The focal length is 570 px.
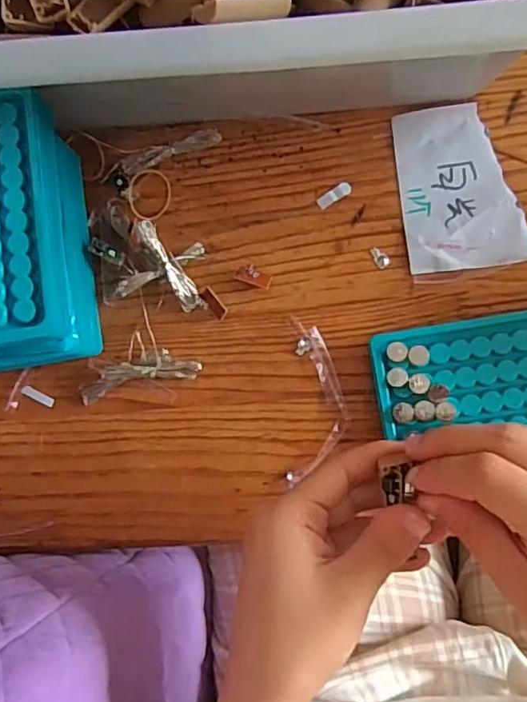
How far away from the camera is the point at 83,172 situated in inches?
14.05

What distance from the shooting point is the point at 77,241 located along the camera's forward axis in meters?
0.334

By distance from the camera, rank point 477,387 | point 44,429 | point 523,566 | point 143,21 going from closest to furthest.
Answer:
point 523,566 < point 143,21 < point 477,387 < point 44,429

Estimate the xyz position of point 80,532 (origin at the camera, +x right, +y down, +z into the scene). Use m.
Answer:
(-0.113, 0.112, 0.352)

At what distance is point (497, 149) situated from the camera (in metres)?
0.339

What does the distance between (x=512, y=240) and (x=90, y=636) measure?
1.006 feet

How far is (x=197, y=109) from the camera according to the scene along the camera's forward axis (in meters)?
0.332

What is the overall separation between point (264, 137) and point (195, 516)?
0.238 metres

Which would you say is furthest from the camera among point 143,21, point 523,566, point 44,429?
point 44,429

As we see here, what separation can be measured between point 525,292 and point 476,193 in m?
0.065

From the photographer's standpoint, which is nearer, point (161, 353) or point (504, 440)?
point (504, 440)

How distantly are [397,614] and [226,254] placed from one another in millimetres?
254

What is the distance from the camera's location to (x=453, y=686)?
1.152 feet

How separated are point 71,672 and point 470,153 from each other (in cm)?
34.0

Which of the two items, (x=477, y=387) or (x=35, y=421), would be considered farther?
(x=35, y=421)

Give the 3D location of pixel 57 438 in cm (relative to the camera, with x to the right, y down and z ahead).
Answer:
(-13.0, 5.5, 35.8)

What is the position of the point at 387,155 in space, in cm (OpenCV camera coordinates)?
(7.5, -11.9, 34.6)

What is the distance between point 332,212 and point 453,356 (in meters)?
0.112

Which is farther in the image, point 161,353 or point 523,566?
point 161,353

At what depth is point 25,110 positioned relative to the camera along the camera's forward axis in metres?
0.285

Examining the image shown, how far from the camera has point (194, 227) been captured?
0.357 meters

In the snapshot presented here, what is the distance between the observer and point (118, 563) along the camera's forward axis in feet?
1.135

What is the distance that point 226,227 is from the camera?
0.356m
